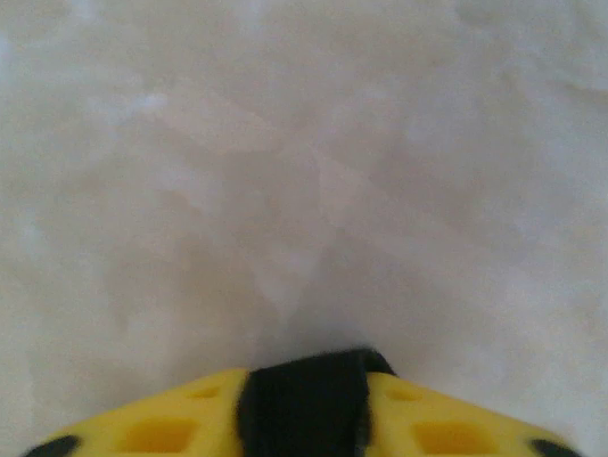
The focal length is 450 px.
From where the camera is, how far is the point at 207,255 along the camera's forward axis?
9.2 cm

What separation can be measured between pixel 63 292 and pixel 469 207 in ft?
0.285

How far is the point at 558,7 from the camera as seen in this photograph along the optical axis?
0.098m

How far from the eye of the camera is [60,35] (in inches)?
3.41

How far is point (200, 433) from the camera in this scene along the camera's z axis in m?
0.066

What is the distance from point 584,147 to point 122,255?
0.339 feet

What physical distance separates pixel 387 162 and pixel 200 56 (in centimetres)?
4.4

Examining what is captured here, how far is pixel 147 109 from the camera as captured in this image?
0.293 feet

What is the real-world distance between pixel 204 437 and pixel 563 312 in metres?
0.083

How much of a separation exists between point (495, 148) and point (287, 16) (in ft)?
0.173

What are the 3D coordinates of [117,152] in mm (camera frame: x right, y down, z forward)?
(-37, -15, 89)

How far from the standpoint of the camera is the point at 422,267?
9.8cm

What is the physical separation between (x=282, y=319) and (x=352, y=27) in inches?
2.47

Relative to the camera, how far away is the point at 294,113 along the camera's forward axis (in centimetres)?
9.3

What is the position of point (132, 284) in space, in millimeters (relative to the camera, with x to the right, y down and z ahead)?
(-35, 11, 91)

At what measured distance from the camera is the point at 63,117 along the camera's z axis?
8.8 cm

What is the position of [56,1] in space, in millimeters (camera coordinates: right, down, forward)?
(-48, -44, 86)

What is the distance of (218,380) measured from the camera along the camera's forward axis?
3.30 inches
